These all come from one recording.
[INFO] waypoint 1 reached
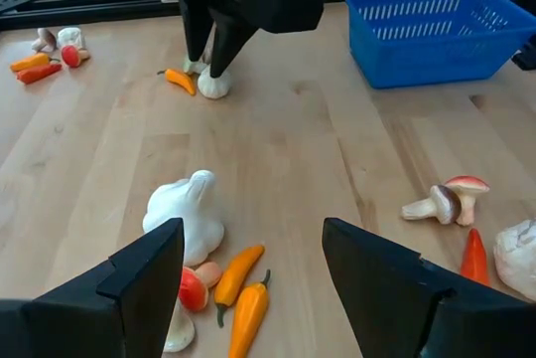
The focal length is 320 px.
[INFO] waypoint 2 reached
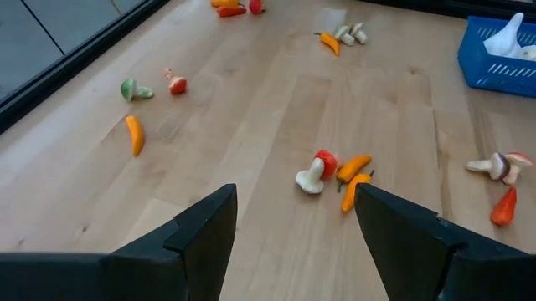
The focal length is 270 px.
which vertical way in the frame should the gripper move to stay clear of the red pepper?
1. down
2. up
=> 2
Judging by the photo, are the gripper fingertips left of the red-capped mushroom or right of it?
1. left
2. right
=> 1
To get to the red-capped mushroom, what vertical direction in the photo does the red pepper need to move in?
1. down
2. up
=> 2
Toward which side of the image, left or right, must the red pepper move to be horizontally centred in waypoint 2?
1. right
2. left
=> 2
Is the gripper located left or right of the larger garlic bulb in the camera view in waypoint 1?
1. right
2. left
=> 2
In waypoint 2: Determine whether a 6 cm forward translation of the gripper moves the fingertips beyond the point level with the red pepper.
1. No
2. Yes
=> 1
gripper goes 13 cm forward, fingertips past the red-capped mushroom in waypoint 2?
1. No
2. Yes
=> 1
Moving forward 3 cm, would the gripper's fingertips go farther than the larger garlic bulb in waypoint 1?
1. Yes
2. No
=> 2
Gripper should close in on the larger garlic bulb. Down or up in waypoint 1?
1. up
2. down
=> 2
